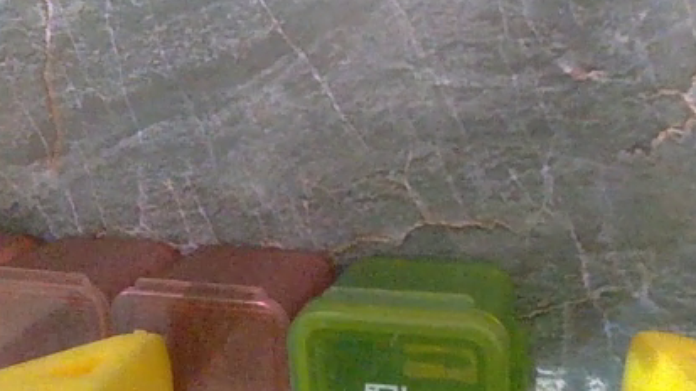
The gap between the jaw tips and the cap at (x=410, y=356) is about 1 centimeter.
